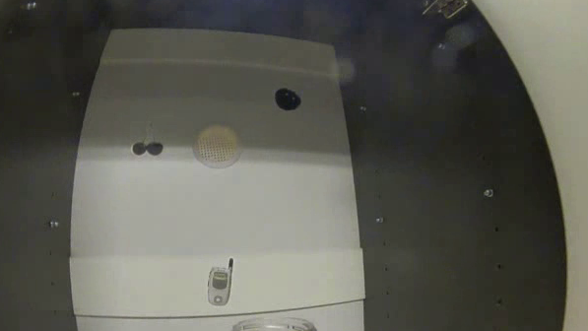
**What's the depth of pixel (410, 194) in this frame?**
28.7 centimeters

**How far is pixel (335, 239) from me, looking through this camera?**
35.2 centimeters

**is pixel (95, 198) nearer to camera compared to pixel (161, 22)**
yes

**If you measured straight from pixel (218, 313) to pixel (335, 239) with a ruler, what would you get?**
16.2 centimeters

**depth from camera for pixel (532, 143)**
16.3 centimeters

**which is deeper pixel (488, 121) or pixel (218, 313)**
pixel (218, 313)

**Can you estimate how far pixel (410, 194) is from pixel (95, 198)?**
32.2 centimeters

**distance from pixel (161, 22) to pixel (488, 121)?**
41.2 centimeters

